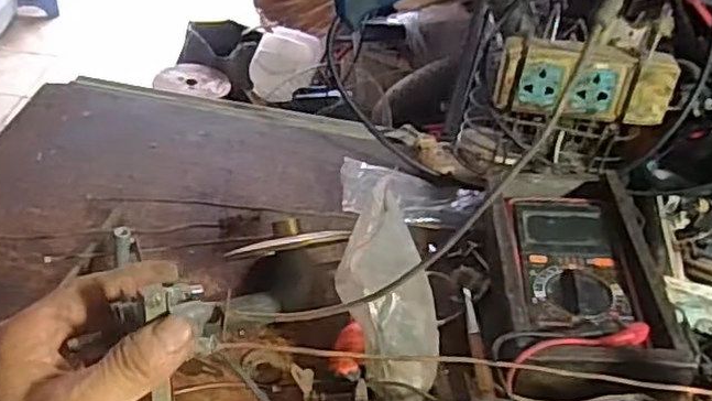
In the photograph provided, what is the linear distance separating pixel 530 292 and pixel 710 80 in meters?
0.264

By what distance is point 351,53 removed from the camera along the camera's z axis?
79.86 inches

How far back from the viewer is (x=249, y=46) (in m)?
2.226

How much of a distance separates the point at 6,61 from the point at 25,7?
1.190 ft

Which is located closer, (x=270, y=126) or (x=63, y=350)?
(x=63, y=350)

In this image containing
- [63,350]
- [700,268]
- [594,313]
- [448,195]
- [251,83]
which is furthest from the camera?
[251,83]

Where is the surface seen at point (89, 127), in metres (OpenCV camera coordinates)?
(-0.246, -0.067, 0.636)

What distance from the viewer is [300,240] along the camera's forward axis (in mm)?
496

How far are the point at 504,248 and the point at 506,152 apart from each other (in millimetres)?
177

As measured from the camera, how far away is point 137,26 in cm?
266.2

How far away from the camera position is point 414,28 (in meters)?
2.005

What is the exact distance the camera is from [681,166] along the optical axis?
66.7cm

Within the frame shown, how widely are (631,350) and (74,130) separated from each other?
48.9 cm

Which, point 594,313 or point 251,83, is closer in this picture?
point 594,313

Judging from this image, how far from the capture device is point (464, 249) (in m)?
0.592

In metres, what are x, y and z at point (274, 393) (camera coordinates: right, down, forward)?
(-0.053, 0.124, 0.437)

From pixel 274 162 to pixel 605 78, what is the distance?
0.927 ft

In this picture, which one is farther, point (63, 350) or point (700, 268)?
point (700, 268)

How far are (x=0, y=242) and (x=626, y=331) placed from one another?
0.444 metres

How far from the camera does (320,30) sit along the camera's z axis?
2126mm

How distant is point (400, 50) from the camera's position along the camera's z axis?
2063 mm

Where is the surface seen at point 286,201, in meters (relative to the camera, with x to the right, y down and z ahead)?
(-0.062, 0.002, 0.609)

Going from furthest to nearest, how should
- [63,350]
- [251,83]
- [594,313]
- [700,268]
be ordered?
[251,83]
[700,268]
[594,313]
[63,350]
